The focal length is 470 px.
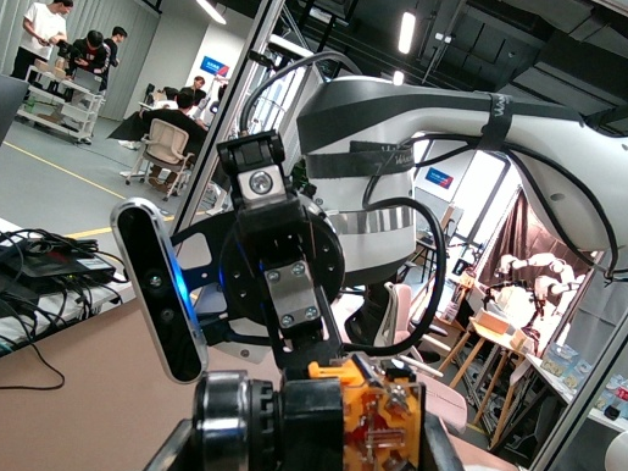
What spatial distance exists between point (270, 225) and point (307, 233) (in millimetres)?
21

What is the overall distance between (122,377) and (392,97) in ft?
2.675

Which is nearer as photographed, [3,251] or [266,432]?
[266,432]

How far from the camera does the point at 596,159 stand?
1.248ft

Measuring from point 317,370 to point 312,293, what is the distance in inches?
4.11

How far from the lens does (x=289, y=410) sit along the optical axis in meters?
0.135

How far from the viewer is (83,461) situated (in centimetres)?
70.1

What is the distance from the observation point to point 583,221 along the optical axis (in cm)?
39.0

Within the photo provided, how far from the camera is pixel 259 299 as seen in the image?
0.882ft

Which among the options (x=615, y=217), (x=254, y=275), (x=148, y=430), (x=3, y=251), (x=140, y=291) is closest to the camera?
(x=140, y=291)

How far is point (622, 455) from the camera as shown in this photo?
2.201 ft

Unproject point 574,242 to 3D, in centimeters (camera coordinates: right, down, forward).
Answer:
(23.2, 0.6, 40.5)

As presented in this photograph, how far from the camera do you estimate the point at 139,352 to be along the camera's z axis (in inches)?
41.38

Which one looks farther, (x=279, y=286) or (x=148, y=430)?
(x=148, y=430)

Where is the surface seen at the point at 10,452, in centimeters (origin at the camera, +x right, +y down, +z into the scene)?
(-42.5, 30.4, 66.8)

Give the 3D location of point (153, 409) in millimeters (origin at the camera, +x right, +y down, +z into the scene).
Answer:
(-299, 325, 881)

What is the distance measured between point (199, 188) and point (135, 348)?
430 millimetres

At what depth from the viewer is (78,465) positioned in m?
0.692

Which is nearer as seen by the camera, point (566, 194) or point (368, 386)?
point (368, 386)

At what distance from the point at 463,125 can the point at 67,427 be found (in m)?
0.747

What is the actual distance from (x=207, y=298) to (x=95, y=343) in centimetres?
85.7

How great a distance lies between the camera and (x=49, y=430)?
0.733 m

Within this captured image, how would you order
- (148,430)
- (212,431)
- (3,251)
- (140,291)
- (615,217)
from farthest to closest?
(3,251) > (148,430) > (615,217) > (140,291) > (212,431)
